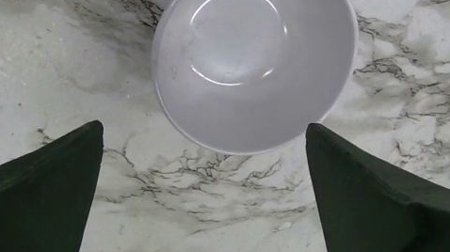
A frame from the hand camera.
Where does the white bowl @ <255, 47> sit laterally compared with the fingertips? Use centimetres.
About 2.8 centimetres right.

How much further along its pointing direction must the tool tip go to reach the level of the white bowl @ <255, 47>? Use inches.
3.5 inches ahead.

